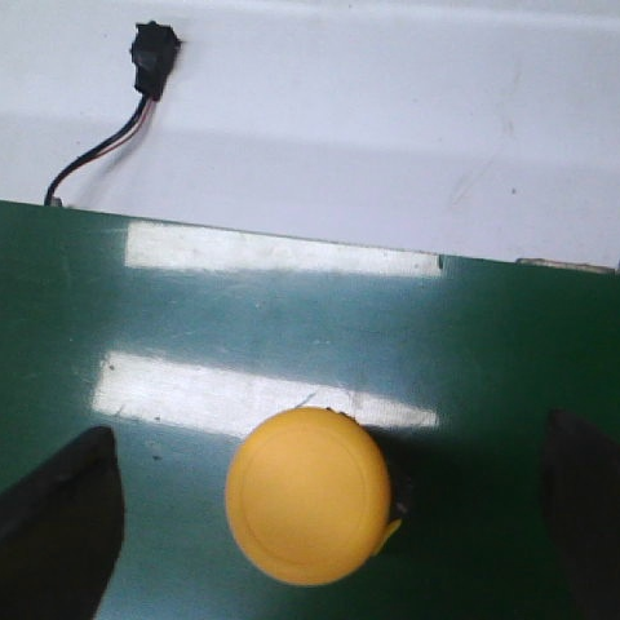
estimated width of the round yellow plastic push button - 0.037 m
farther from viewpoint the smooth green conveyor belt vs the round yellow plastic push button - the smooth green conveyor belt
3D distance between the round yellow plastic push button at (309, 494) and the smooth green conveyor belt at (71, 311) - 0.146 m
